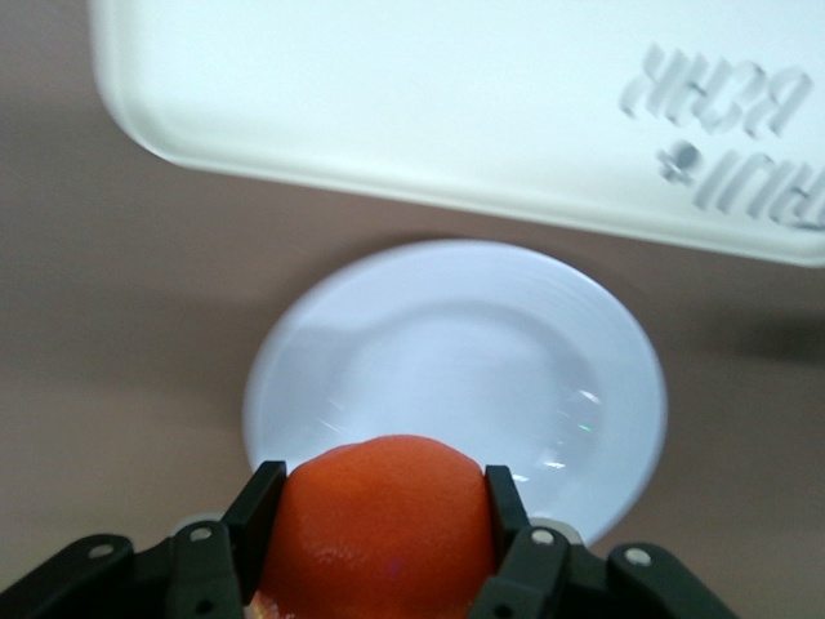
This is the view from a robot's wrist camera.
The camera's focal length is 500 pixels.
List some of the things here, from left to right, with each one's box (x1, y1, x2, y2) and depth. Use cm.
- white plastic tray: [90, 0, 825, 266]; 23.0 cm
- white plate: [244, 241, 666, 543]; 27.6 cm

